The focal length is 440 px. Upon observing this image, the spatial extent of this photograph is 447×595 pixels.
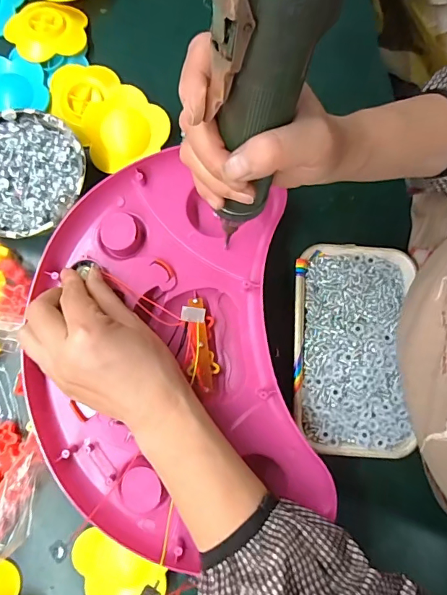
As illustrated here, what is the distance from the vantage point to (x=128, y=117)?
1.343 ft

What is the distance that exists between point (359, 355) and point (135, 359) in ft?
0.650

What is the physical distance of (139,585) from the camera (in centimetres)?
36.3

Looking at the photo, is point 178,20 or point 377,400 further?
point 178,20

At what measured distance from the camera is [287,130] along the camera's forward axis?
22.8 cm

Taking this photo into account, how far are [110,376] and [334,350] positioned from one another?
198 mm

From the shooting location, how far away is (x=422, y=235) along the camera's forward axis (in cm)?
41.5

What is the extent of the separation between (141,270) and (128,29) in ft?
0.881

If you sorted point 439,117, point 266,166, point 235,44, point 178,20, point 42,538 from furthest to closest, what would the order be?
1. point 178,20
2. point 42,538
3. point 439,117
4. point 266,166
5. point 235,44

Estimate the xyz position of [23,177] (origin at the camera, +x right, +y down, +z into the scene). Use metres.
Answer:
(-0.178, -0.107, 0.378)

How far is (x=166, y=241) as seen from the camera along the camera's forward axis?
37.8 centimetres

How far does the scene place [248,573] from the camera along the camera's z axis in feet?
0.885

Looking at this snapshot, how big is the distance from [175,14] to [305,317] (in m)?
0.339

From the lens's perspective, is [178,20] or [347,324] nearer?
[347,324]

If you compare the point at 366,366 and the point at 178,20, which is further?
the point at 178,20

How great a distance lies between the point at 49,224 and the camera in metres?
0.363

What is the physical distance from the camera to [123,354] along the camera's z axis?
0.973 ft

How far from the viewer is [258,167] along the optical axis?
0.762ft

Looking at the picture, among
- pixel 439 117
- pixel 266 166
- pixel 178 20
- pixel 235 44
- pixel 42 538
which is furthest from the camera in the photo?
pixel 178 20

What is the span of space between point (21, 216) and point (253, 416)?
10.34 inches

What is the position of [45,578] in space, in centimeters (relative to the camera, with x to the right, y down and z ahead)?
(-15.0, 23.6, 36.8)

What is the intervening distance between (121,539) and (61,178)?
0.298 metres

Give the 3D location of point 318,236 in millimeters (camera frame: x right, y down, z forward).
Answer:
(88, -57, 414)
